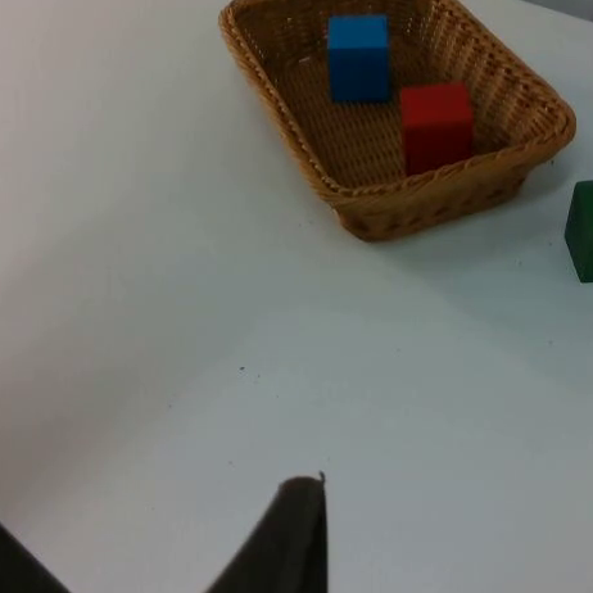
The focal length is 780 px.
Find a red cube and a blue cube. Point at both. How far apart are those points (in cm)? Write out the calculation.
Red cube: at (435, 112), depth ≈ 56.7 cm
Blue cube: at (358, 37), depth ≈ 63.8 cm
Gap in the image plane ≈ 9.6 cm
Depth gap = 63.8 − 56.7 = 7.1 cm
Straight-line distance = √(gap in the image plane² + depth gap²) = √(9.6² + 7.1²) = 11.9 cm
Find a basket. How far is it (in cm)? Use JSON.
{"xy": [344, 146], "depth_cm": 63.1}
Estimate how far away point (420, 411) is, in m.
0.471
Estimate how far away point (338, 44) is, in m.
0.633
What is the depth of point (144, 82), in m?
0.724
